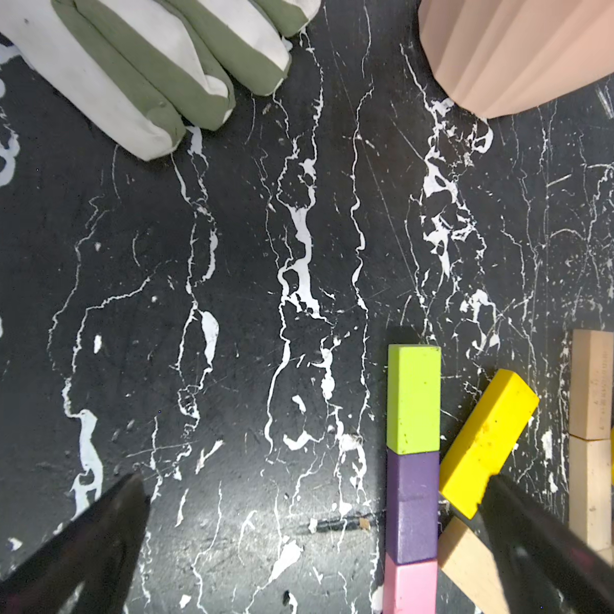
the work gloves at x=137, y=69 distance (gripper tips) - 8 inches
